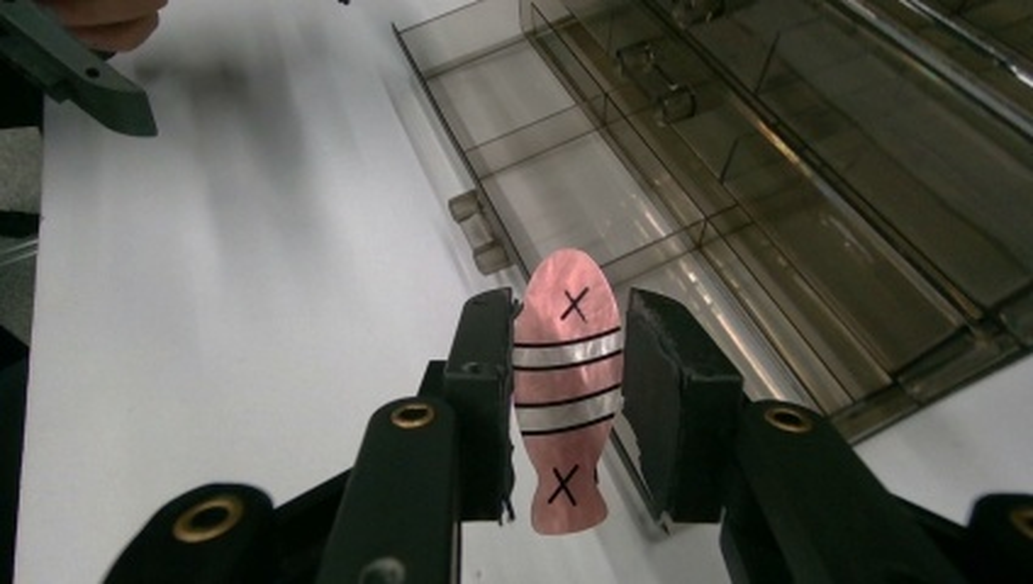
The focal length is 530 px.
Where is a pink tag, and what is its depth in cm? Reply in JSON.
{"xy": [568, 341], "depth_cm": 9.2}
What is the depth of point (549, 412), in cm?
8.9
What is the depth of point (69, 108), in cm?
27.5
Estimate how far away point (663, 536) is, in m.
0.152
